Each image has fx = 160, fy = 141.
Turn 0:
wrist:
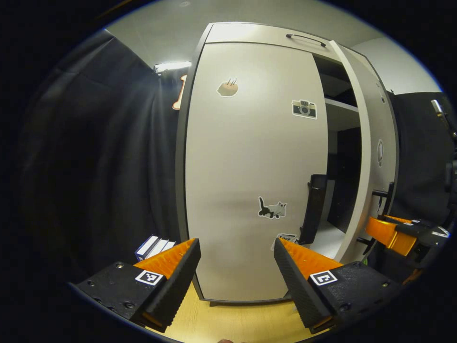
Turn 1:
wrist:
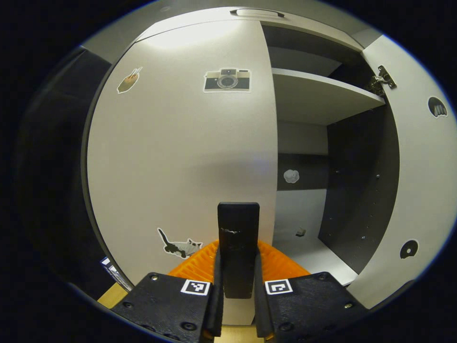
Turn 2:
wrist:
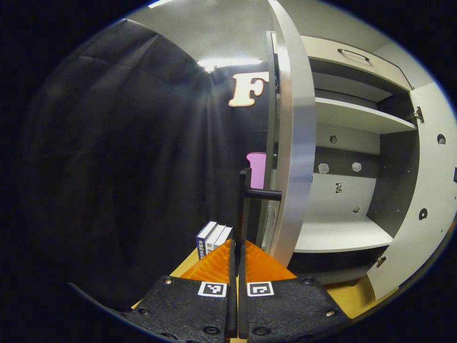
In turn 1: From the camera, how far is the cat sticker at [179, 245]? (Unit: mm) 149 mm
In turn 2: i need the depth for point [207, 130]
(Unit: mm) 770 mm
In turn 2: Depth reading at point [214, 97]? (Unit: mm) 745 mm
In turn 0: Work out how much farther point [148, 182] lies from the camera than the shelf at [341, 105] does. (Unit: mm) 612 mm
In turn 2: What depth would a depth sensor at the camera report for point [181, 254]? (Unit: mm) 757 mm
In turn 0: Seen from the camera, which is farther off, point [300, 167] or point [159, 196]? point [159, 196]
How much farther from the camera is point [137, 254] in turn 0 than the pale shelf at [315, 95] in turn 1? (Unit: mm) 134 mm
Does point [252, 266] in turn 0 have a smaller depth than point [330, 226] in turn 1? yes
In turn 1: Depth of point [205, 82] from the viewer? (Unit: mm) 136 mm
